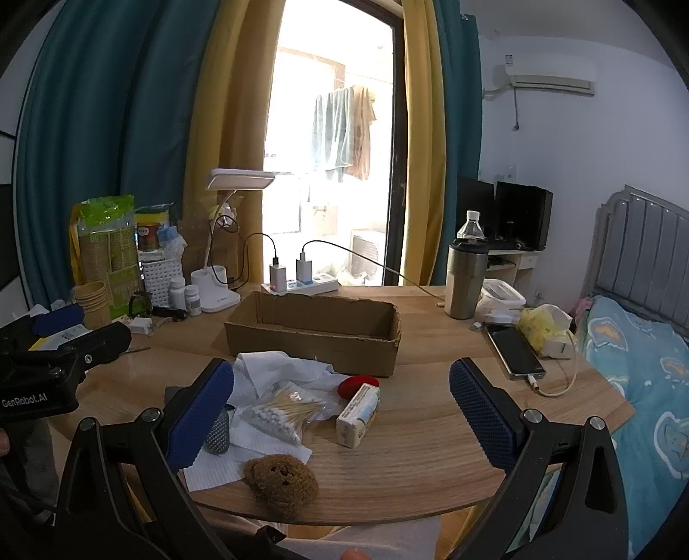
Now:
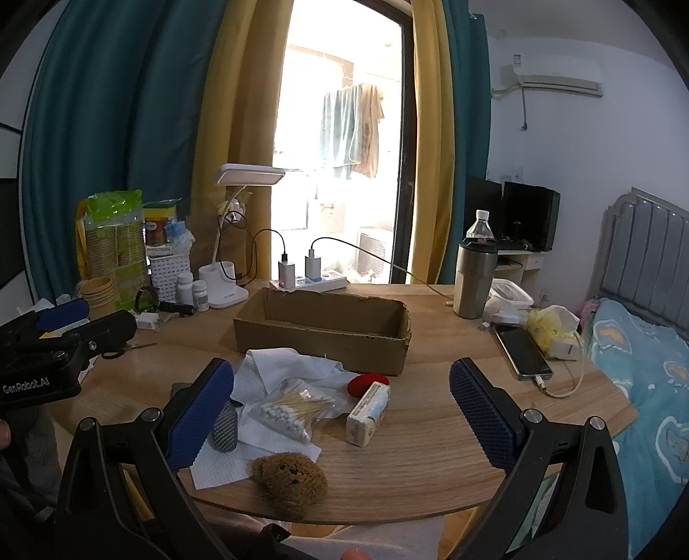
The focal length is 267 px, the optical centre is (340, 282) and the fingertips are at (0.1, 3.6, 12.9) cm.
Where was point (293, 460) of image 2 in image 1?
[284, 462]
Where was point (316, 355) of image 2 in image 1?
[307, 357]
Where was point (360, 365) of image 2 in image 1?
[350, 367]
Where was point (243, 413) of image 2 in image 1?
[235, 416]
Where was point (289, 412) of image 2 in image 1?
[279, 415]
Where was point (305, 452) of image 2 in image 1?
[296, 453]
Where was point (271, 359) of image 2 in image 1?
[261, 362]
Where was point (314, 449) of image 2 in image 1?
[304, 451]
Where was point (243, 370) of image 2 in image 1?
[234, 373]
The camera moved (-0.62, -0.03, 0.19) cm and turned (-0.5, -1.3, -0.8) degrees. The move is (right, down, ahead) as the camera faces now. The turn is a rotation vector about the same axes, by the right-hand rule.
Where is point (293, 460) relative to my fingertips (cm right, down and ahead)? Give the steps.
In image 1: (284, 462)
Lens distortion: too large to triangulate
Estimated depth ≈ 20.2 cm
Right of the camera ≈ -4.3 cm
Down from the camera ≈ 16.4 cm
From the fingertips = (right, down, depth) - fingertips = (-4.3, 16.4, 20.2) - (0.1, 3.6, 12.9) = (-4.4, 12.8, 7.3) cm
Would the fingertips close on that exact spot? no
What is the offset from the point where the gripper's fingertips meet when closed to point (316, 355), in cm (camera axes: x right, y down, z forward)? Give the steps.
In image 1: (307, 357)
Lens distortion: small
Corrected for the turn = (307, 357) rotated by (0.5, 1.3, 0.8) degrees = (312, 354)
Parallax in x = 312 - 316 = -4 px, too small to triangulate
Estimated depth ≈ 36.7 cm
Right of the camera ≈ -3.3 cm
Down from the camera ≈ 10.3 cm
From the fingertips = (right, down, depth) - fingertips = (-3.3, 10.3, 36.7) - (0.1, 3.6, 12.9) = (-3.4, 6.7, 23.8) cm
Would the fingertips close on that exact spot? no
